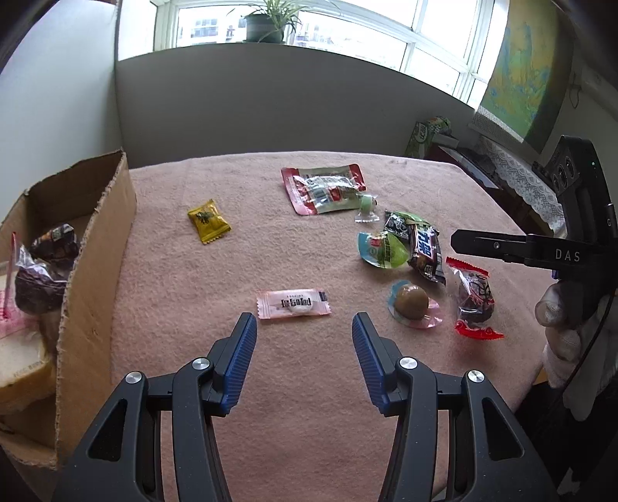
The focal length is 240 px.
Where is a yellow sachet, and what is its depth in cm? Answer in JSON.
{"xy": [208, 220], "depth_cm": 20.0}
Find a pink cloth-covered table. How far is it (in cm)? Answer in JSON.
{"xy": [293, 443], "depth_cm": 10.1}
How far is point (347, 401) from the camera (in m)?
0.122
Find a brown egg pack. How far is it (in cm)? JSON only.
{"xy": [411, 303], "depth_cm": 16.4}
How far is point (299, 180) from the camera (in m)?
0.269
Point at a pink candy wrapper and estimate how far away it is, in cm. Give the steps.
Location: (293, 303)
Edges: (256, 306), (327, 300)
Apparent size = √((327 - 256)² + (306 - 300)²) = 71 px
True size ≈ 5.0 cm
Depth = focal length × true size / apparent size = 240 × 5.0 / 71 = 16.9 cm
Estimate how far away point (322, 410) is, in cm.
11.7
